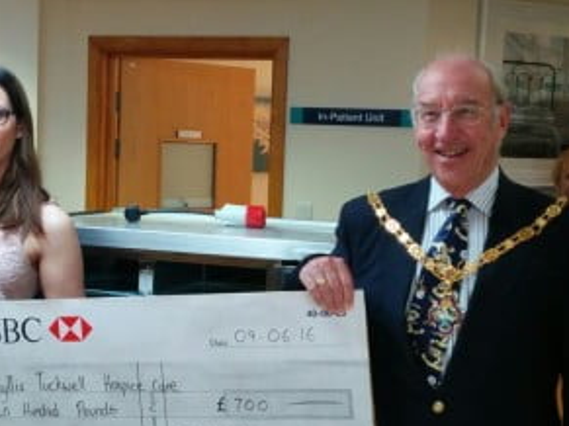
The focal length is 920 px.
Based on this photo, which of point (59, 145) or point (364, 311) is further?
point (59, 145)

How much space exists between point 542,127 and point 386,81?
0.86m

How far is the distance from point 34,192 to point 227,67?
4109 millimetres

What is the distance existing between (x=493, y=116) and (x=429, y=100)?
111 millimetres

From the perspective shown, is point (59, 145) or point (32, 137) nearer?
point (32, 137)

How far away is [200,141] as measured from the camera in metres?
5.59

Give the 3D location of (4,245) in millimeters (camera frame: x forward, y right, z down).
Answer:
(1698, -519, 60)

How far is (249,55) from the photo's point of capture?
15.4 ft

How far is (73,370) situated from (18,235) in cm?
27

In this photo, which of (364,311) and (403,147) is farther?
(403,147)

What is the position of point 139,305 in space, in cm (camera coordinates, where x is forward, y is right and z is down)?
(163, -26, 16)

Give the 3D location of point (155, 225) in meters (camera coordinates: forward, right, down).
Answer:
(2.18, -0.31, 0.03)

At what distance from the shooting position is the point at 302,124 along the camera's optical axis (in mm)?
4582

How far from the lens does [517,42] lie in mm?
4535

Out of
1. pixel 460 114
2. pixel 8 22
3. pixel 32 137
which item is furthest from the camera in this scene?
pixel 8 22

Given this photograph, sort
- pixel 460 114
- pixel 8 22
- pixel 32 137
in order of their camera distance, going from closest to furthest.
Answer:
pixel 460 114
pixel 32 137
pixel 8 22

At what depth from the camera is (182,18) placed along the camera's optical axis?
184 inches

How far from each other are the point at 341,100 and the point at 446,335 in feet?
10.3

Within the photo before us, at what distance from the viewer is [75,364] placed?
1661 mm

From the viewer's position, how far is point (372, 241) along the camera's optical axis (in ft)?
5.16

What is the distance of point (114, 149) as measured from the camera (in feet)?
16.4

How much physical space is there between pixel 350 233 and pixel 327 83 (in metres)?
3.02

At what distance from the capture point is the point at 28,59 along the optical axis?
14.8 ft
